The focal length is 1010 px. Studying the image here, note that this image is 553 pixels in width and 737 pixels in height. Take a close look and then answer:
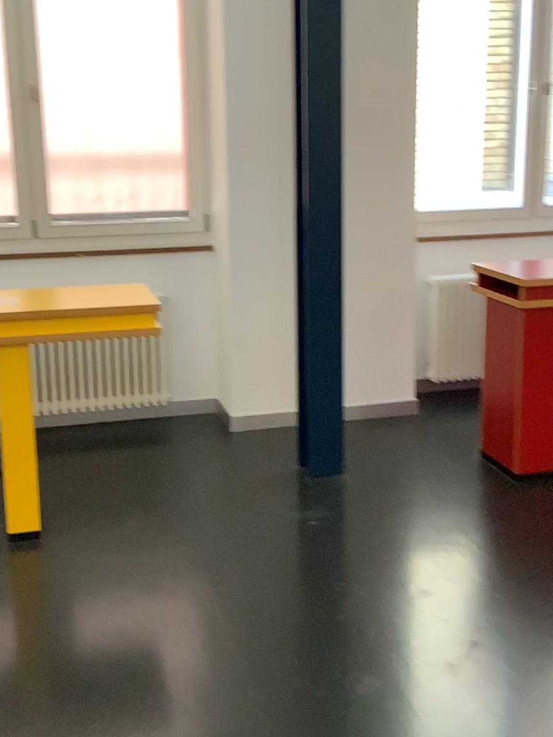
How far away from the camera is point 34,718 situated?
8.95 feet

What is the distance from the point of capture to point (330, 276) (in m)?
4.29

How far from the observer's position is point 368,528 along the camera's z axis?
12.8 feet

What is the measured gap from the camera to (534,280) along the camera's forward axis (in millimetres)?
4501

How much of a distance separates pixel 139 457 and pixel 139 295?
43.3 inches

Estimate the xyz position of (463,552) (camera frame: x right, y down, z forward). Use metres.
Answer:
(0.68, 0.67, 3.69)

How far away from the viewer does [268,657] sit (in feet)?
9.88

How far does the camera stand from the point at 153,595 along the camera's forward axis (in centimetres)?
339

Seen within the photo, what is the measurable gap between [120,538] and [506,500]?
156 cm

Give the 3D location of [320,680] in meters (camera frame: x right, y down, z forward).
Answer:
(0.12, 0.88, 2.89)

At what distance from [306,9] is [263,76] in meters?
0.72

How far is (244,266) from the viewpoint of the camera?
196 inches

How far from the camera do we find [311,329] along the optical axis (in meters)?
4.37

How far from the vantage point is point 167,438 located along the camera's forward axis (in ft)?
16.4

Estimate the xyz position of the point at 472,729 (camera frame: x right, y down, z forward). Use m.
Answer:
(0.51, 0.93, 2.66)
